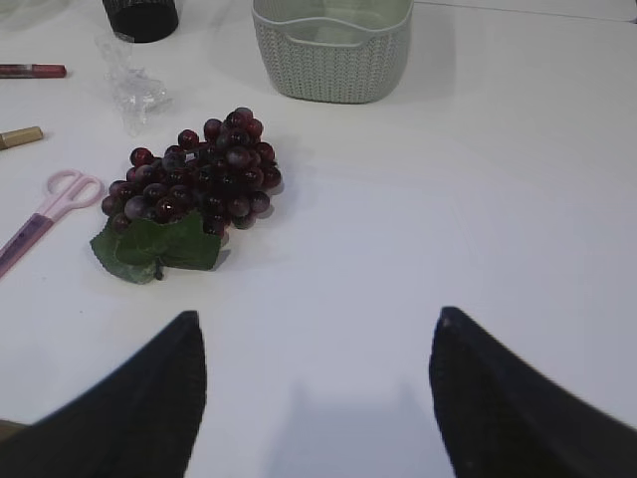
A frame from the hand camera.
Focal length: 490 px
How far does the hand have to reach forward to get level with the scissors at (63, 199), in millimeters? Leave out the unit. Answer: 305
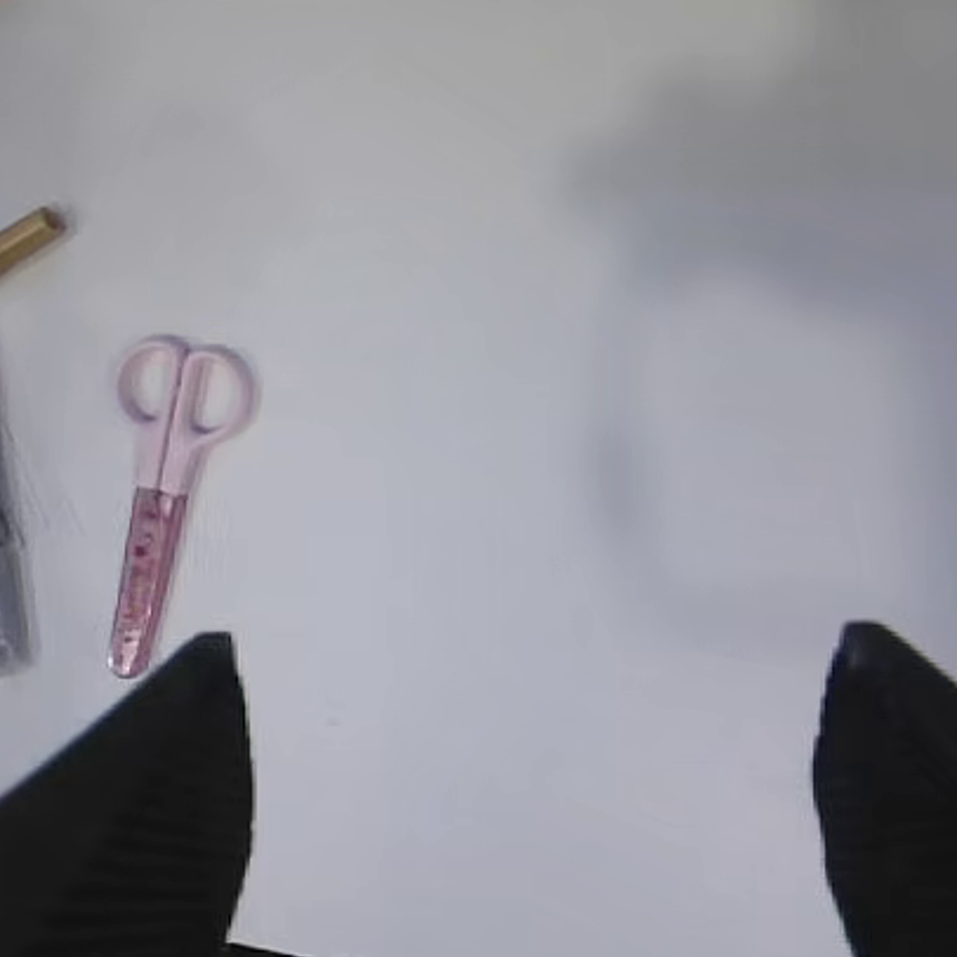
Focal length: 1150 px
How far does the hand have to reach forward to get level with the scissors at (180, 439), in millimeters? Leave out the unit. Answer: 283
